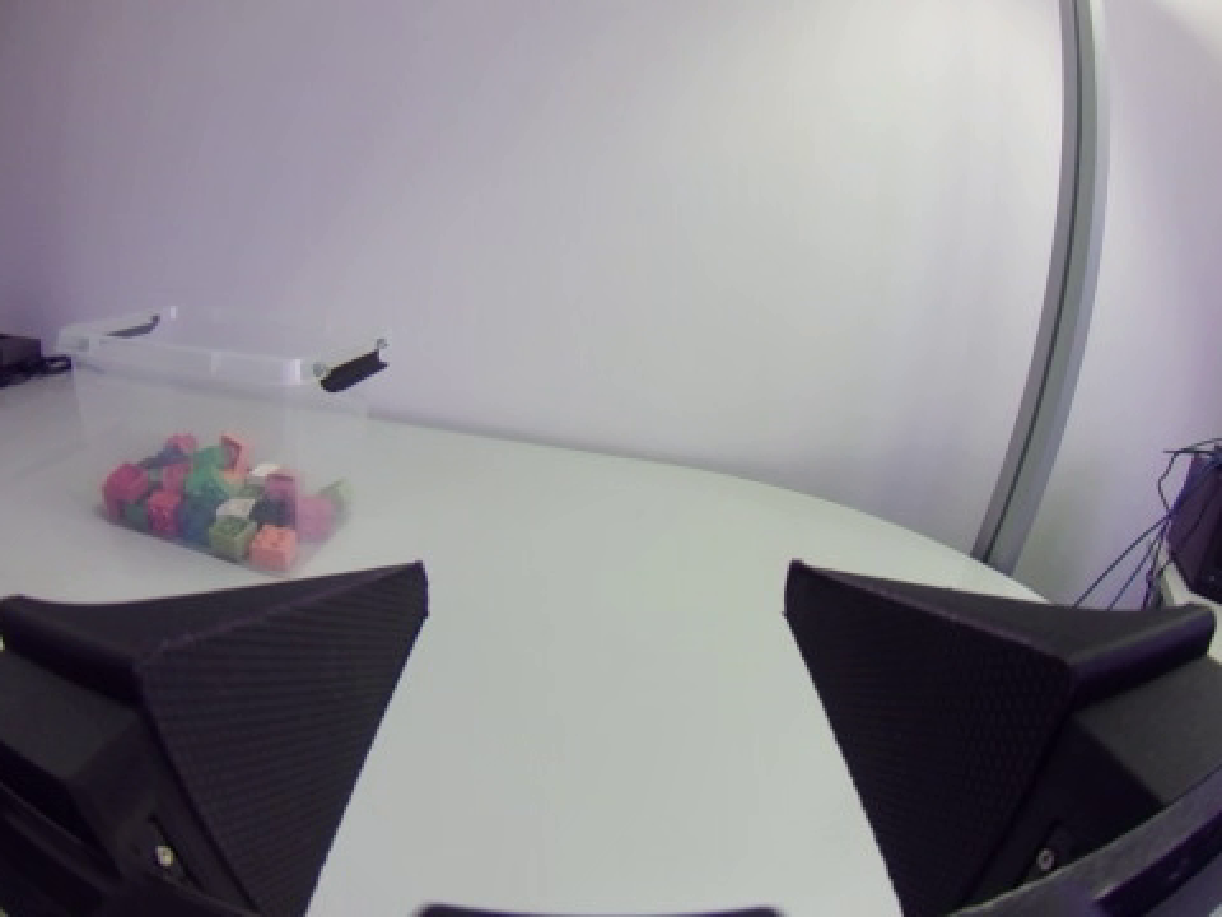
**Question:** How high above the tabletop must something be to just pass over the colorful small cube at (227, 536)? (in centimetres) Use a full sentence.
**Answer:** Measured up from the tabletop, the highest point of the colorful small cube at (227, 536) is at 4.1 centimeters.

